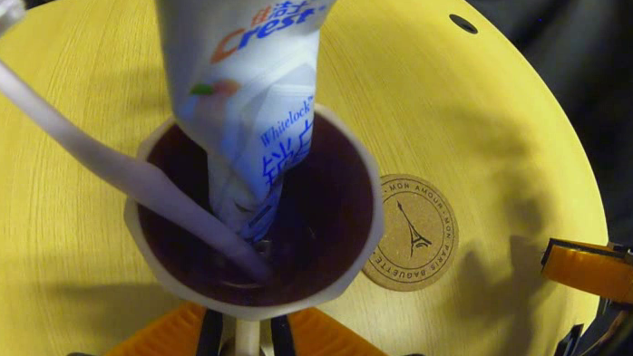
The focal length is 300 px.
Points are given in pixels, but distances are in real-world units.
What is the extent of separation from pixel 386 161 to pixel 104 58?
263mm

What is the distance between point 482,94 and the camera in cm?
29.8

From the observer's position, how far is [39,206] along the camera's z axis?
0.13m

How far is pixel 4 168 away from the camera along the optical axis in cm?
12.8

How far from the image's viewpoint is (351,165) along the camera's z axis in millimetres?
106

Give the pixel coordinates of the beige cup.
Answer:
[330,220]

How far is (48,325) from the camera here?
4.18 inches

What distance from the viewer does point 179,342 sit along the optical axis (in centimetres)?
8.3

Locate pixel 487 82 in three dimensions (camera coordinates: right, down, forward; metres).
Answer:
(0.230, -0.132, 0.313)

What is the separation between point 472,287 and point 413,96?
19.6 cm

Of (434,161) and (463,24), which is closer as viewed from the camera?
(434,161)

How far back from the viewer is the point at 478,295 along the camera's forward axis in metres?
0.20

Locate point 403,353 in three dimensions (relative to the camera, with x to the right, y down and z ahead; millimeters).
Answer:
(71, 141, 169)

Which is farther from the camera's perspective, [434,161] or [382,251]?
[434,161]

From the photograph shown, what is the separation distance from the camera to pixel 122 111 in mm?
177

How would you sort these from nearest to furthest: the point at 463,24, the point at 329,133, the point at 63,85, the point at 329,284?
1. the point at 329,284
2. the point at 329,133
3. the point at 63,85
4. the point at 463,24

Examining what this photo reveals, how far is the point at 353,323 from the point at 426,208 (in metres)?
0.11
